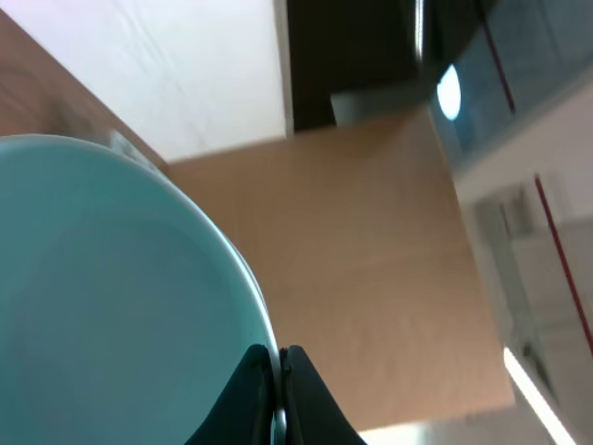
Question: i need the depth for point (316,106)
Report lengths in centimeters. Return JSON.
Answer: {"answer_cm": 108.3}

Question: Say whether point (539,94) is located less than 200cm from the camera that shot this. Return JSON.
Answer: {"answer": false}

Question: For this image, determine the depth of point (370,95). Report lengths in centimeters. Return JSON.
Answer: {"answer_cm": 113.1}

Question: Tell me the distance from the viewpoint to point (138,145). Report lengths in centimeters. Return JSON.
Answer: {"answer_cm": 92.6}

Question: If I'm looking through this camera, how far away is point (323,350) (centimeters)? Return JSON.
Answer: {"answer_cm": 105.4}

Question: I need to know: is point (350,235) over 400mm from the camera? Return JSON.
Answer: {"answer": true}

